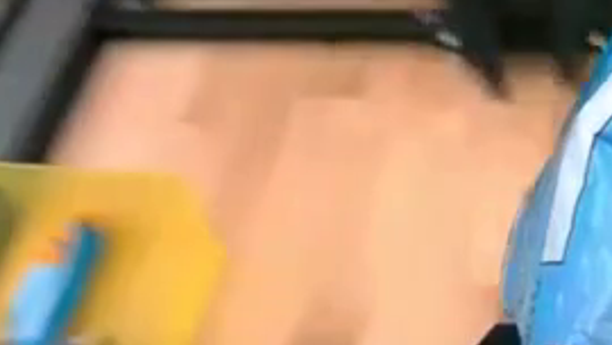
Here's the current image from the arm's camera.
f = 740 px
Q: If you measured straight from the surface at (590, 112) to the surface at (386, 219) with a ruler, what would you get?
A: 410 mm
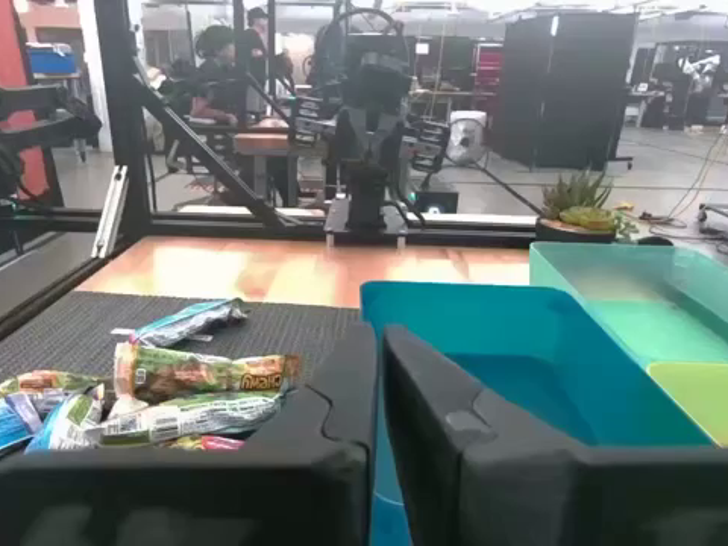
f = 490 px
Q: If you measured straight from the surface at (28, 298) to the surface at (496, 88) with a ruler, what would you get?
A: 5068 mm
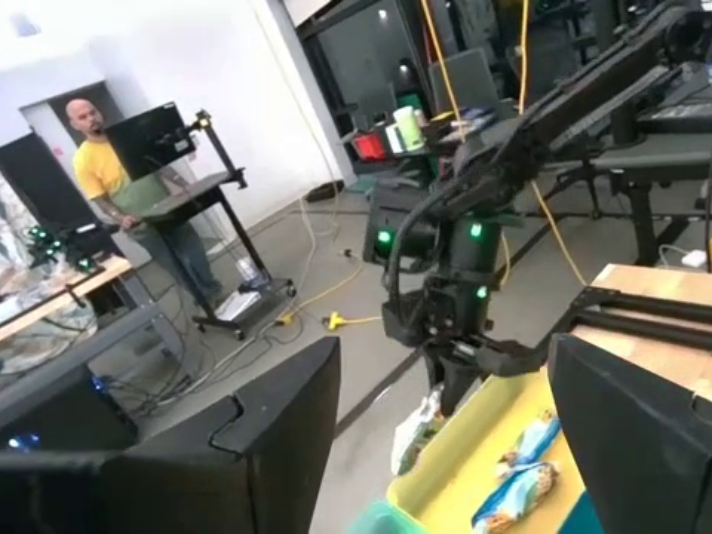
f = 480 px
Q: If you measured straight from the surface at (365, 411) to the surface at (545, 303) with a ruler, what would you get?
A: 1050 mm
